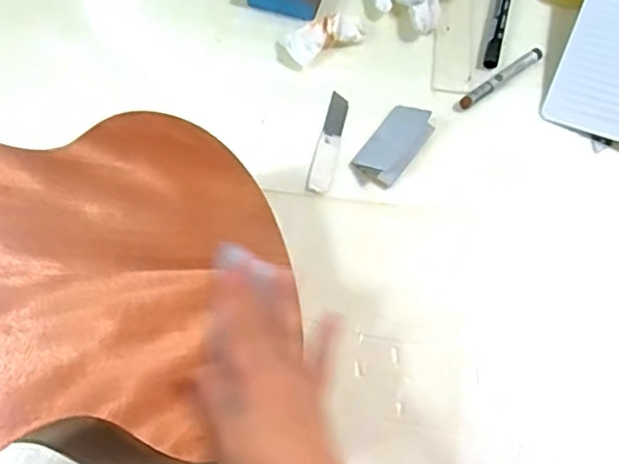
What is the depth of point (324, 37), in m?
0.568
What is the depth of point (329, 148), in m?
0.549
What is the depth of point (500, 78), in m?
0.561
